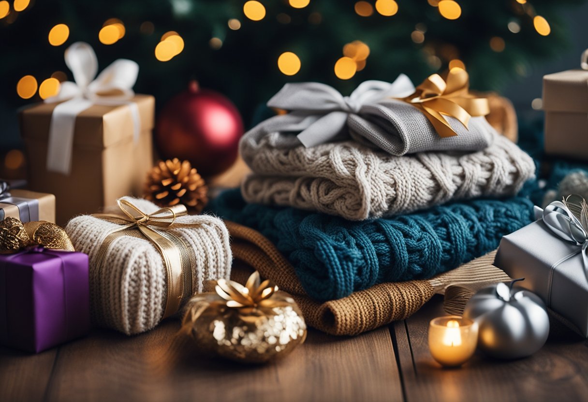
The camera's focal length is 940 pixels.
- the white knitted bundle at x=377, y=177 depth from viewpoint: 86.1 cm
- camera depth of the gold glitter ornament ball: 76.8 cm
- the folded knit blanket at x=377, y=241 distance from the white ribbon bow at x=331, y=106: 15.6 cm
